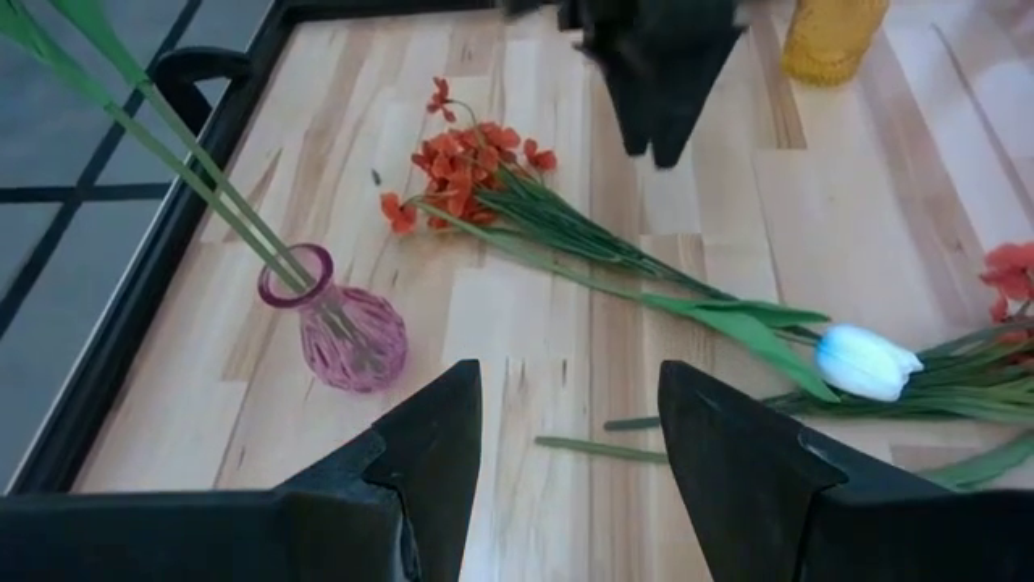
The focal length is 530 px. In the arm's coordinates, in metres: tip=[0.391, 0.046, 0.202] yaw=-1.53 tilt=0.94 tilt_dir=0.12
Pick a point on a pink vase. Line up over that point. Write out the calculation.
Pink vase: at (348, 330)
Spot straight below the gripper: (584, 545)
Gap right in the image ≈ -0.122 m
Gap up in the image ≈ 0.098 m
Image right, in the arm's axes = (cos(yaw), sin(yaw)) = (cos(-1.53), sin(-1.53)) = (0.041, -0.999)
Image up, in the arm's axes = (-sin(yaw), cos(yaw)) = (0.999, 0.041)
Move = gap right · image right + gap up · image up = -0.122 · (0.041, -0.999) + 0.098 · (0.999, 0.041) = (0.093, 0.126) m
Goal = tip + move = (0.391, 0.046) + (0.093, 0.126) = (0.484, 0.172) m
Distance to move = √(0.093² + 0.126²) = 0.157 m
Already lined up (within 0.02 m)? 0.157 ≥ 0.02, so no
